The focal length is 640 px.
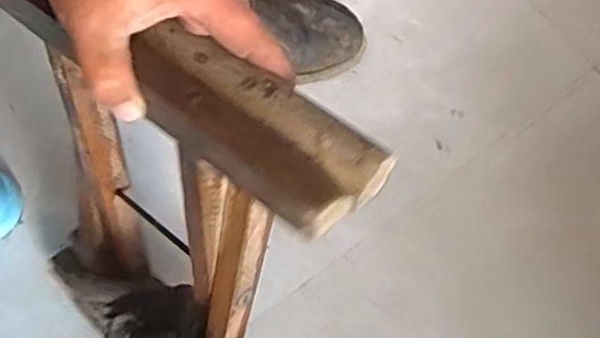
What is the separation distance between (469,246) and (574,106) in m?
0.200

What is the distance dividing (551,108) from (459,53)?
0.366 feet

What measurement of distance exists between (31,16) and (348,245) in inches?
15.70

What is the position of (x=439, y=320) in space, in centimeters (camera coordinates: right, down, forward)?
(13.4, 14.7, 63.1)

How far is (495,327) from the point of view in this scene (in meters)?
0.629

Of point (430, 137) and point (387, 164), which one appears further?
point (430, 137)

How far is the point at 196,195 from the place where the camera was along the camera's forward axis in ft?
1.141

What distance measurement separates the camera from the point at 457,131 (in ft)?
2.305

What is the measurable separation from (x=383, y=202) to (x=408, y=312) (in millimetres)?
115

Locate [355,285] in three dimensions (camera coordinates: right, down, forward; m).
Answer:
(0.054, 0.116, 0.642)

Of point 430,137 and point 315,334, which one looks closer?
point 315,334

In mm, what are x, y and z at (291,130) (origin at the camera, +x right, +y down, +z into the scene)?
(-4, -18, 309)

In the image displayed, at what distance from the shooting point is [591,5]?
2.503 feet

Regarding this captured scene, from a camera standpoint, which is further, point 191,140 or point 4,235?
point 4,235

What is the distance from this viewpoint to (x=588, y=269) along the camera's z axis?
652mm

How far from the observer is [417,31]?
736 millimetres

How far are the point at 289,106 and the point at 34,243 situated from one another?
1.458ft

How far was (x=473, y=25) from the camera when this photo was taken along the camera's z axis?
74.1cm

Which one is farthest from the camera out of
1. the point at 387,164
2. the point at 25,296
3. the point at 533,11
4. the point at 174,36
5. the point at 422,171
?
the point at 533,11

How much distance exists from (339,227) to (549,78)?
0.284m

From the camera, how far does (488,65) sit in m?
0.730

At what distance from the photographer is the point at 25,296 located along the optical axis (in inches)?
24.41

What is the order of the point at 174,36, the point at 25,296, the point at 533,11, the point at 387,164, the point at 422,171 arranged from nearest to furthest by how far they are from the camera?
the point at 387,164, the point at 174,36, the point at 25,296, the point at 422,171, the point at 533,11
